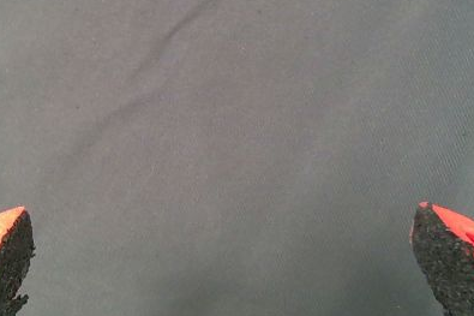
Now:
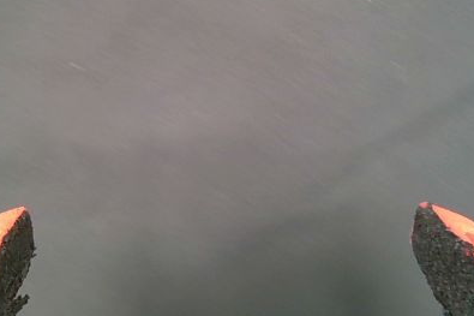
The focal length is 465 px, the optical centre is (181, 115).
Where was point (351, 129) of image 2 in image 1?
[149, 16]
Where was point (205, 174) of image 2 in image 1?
[31, 88]
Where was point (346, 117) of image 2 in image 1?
[142, 7]
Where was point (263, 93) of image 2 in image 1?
[67, 3]
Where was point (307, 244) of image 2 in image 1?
[132, 129]
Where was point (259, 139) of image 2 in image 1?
[71, 46]
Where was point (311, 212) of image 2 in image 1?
[129, 99]
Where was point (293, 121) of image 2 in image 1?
[97, 22]
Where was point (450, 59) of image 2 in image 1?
out of view
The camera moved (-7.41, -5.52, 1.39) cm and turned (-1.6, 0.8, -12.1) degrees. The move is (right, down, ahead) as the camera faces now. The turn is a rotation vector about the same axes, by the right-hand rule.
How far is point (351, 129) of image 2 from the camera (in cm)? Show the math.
Match in image 1: (149, 16)
Lens distortion: small
Corrected for the turn = (149, 16) rotated by (1.6, -0.8, 12.1) degrees = (165, -3)
Shift in x = 165 - 351 = -186 px
Pixels from centre = 165 - 181 = -16 px
Depth = (focal length * move right - pixels from centre * move ahead) / shift = (465 * (-7.41) - (-16) * 1.39) / (-186) = (-3445.65 - (-22.24)) / (-186) = -3423.41 / (-186) = 18.4 cm
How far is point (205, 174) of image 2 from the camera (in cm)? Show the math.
Match in image 1: (31, 88)
Lens distortion: small
Corrected for the turn = (31, 88) rotated by (1.6, -0.8, 12.1) degrees = (34, 43)
Shift in x = 34 - 205 = -171 px
Pixels from centre = 34 - 181 = -147 px
Depth = (focal length * move right - pixels from centre * move ahead) / shift = (465 * (-7.41) - (-147) * 1.39) / (-171) = (-3445.65 - (-204.33)) / (-171) = -3241.32 / (-171) = 19.0 cm
